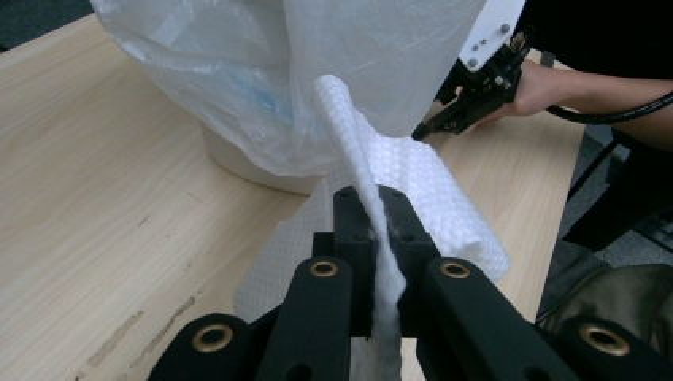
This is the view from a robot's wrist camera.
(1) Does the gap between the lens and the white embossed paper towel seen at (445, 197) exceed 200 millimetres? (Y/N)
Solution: N
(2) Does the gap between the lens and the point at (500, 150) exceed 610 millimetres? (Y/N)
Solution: N
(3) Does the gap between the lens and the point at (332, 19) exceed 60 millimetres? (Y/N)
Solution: Y
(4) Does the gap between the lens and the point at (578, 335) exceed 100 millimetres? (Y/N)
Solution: N
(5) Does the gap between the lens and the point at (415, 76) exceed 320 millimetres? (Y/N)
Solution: N
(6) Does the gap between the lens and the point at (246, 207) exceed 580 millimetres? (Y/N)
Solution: N
